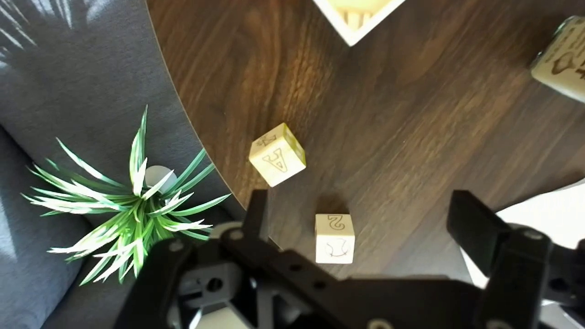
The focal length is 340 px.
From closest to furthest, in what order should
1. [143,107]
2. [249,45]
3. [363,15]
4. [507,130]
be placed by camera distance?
1. [363,15]
2. [249,45]
3. [507,130]
4. [143,107]

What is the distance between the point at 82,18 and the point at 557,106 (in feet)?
3.075

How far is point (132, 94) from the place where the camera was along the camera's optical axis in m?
0.878

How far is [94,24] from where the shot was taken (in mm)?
801

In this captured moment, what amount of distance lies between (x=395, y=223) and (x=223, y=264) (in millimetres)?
219

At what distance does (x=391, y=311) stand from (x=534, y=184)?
0.877 feet

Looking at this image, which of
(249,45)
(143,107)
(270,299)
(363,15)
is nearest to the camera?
(270,299)

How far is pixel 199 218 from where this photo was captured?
92.5cm

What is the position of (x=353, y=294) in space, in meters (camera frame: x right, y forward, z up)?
(0.014, 0.079, -0.030)

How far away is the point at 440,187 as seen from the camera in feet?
0.919

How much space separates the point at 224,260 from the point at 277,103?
158mm

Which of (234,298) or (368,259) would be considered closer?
(234,298)

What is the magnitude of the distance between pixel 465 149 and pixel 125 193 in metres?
0.839

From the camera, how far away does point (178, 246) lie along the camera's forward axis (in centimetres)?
10.6

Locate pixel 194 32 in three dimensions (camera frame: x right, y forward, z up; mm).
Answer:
(-68, 226, 90)

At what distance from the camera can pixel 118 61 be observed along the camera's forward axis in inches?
33.03

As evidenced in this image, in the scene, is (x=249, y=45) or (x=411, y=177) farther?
(x=411, y=177)

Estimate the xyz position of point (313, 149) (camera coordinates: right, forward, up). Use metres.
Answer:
(0.015, 0.265, 0.013)

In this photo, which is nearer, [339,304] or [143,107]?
[339,304]

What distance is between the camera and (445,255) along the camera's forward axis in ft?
1.031

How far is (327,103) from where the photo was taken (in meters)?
0.248

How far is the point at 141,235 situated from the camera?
78.2cm

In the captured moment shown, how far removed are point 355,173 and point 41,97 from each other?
3.147ft
